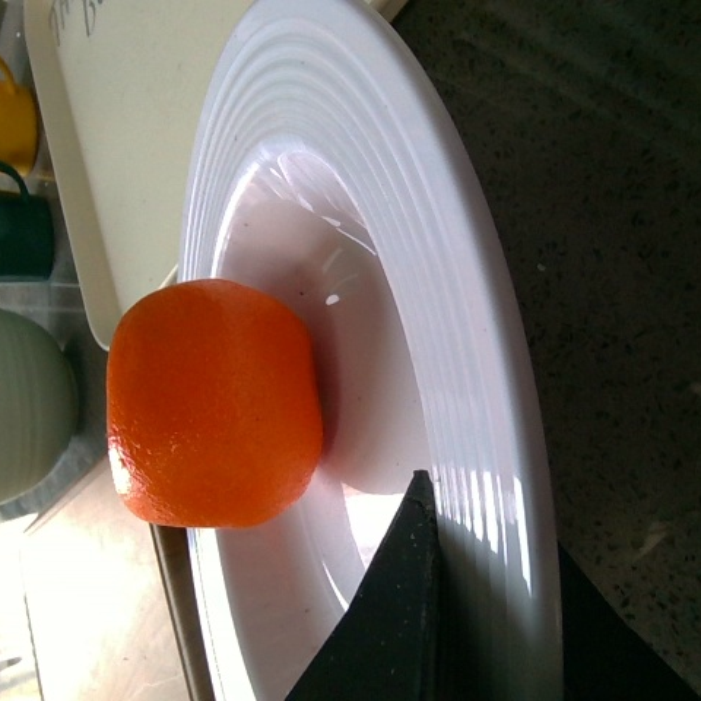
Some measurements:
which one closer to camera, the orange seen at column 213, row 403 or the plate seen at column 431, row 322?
plate
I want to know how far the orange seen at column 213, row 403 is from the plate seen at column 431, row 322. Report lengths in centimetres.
8.5
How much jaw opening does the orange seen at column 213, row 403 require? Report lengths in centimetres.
5.3
